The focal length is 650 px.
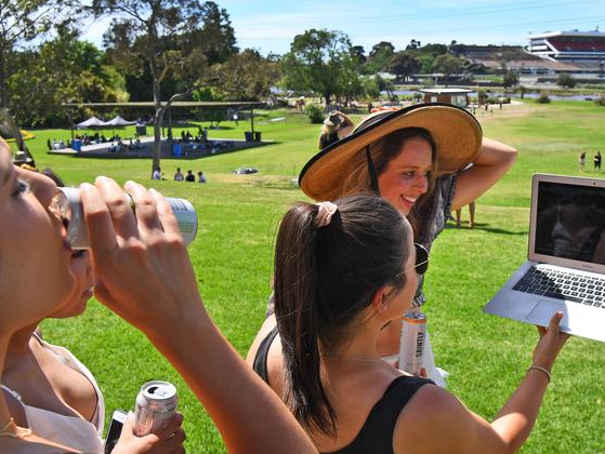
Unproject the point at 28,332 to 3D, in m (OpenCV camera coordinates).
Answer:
(-0.89, 0.34, 2.09)

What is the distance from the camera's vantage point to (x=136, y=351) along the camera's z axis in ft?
18.4

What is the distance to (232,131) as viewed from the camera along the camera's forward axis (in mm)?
65556

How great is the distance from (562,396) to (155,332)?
15.6 feet

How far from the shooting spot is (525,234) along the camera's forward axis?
46.8 ft

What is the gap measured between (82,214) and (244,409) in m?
0.44

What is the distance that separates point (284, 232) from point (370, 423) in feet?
2.14

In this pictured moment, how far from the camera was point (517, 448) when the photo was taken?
2.07m

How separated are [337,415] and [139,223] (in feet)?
3.63

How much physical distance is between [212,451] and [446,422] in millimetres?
2722

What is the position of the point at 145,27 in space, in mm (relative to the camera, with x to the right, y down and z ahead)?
(-8404, -10690, 34751)

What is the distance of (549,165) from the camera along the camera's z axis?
107 feet

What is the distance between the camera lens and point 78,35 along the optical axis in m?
31.5

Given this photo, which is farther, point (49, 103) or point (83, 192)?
point (49, 103)

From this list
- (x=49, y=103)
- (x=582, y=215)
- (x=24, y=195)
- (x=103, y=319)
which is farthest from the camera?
(x=49, y=103)

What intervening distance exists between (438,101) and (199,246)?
626 centimetres

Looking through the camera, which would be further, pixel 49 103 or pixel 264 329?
pixel 49 103

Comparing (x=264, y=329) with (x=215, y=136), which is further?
(x=215, y=136)

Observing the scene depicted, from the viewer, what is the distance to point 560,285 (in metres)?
3.10

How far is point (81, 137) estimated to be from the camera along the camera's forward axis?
51525mm

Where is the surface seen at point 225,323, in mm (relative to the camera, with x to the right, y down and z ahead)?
(-765, 965, 6423)

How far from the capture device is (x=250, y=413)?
3.79 feet

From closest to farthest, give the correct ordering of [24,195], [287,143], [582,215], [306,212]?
[24,195] → [306,212] → [582,215] → [287,143]
